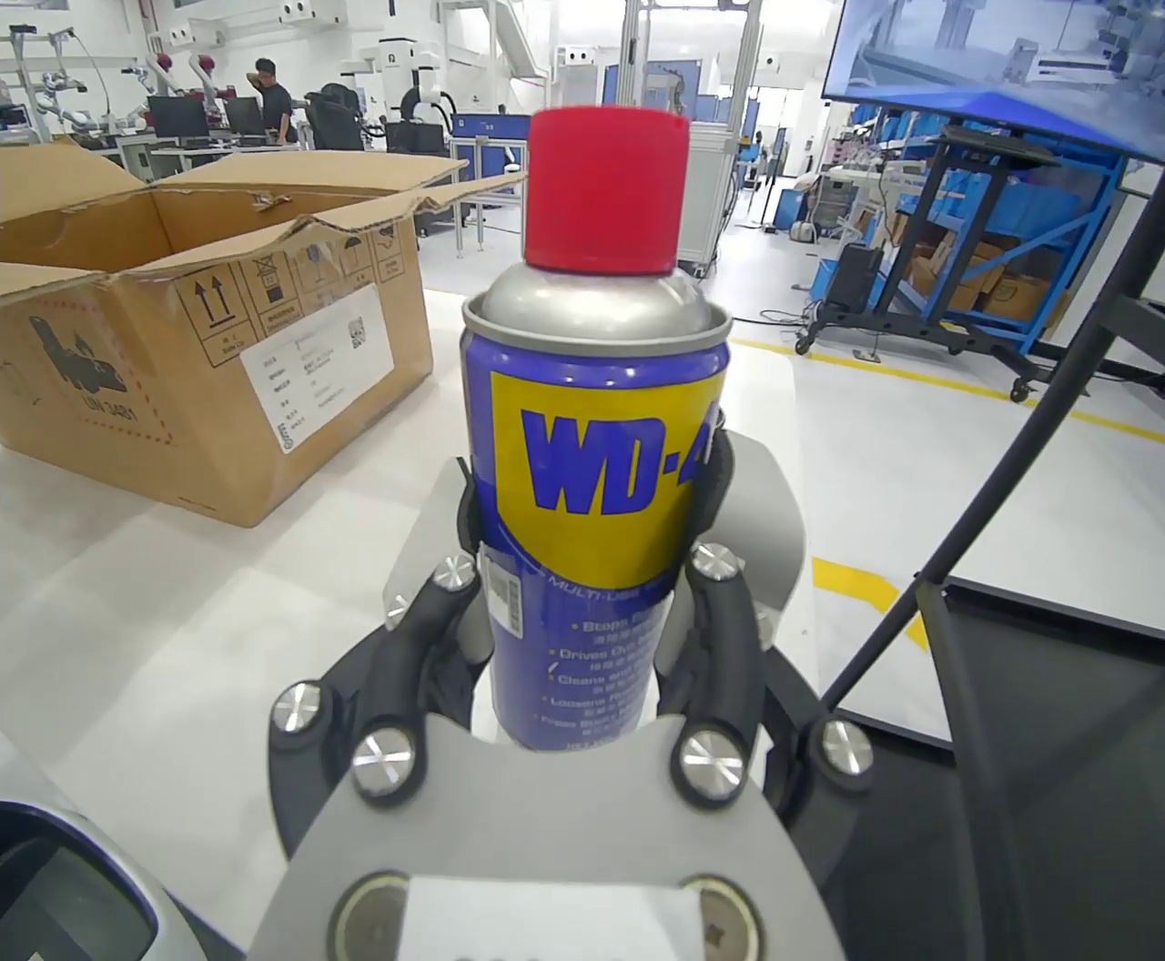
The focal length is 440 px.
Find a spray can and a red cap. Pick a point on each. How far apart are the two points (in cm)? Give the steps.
Spray can: pixel (592, 355), depth ~ 8.0 cm
Red cap: pixel (604, 191), depth ~ 7.6 cm
Offset across the image ~ 2.9 cm
Depth offset = 8.0 - 7.6 = 0.4 cm
Straight-line distance = sqrt(offset across the image**2 + depth offset**2) = sqrt(2.9**2 + 0.4**2) = 2.9 cm
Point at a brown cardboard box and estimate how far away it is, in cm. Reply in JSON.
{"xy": [200, 335], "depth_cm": 21.6}
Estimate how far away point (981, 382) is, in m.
2.023
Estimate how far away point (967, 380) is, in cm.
203.2
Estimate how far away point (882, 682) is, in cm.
84.8
